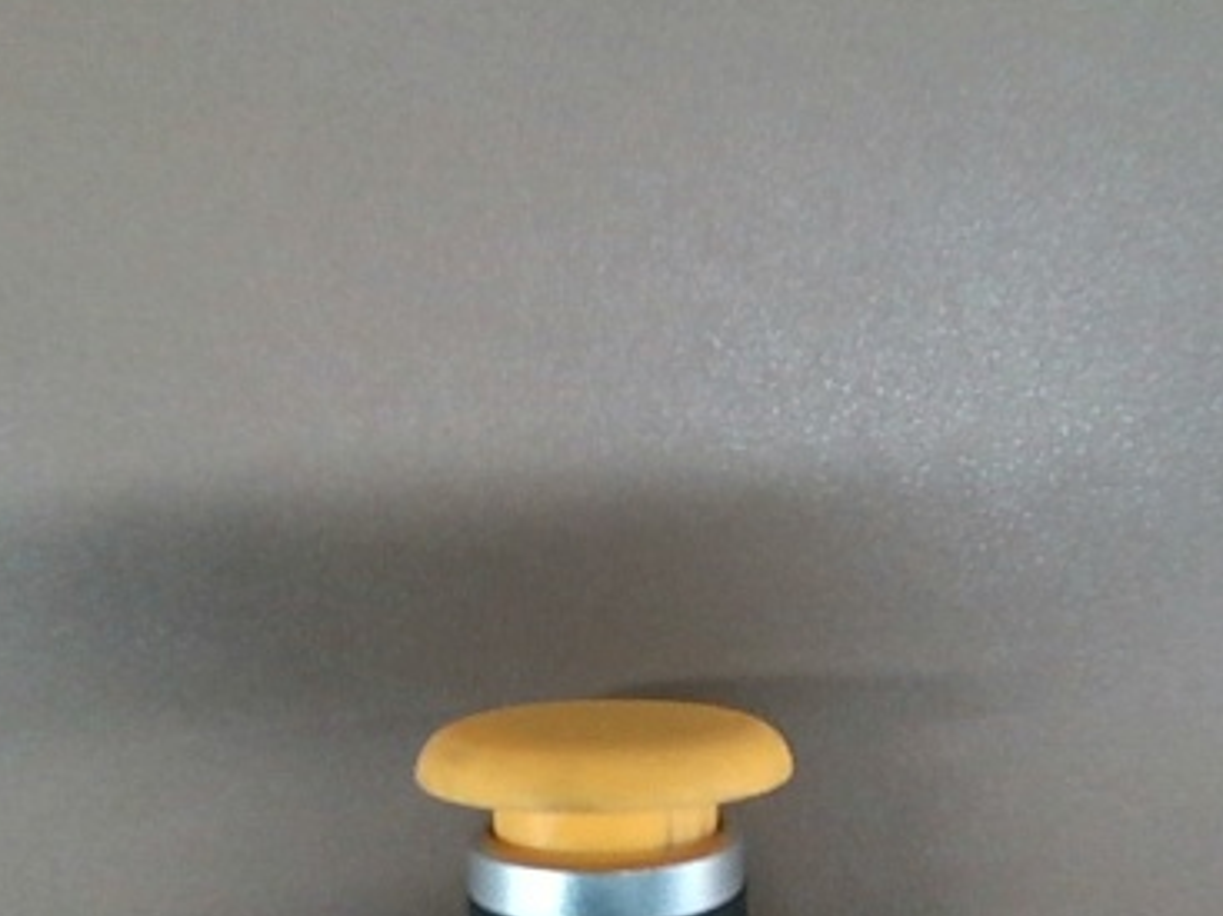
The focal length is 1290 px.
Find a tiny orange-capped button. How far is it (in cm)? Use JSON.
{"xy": [584, 781], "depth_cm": 13.2}
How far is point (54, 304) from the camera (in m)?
0.159
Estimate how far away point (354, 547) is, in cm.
16.1
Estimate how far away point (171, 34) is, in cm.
15.5
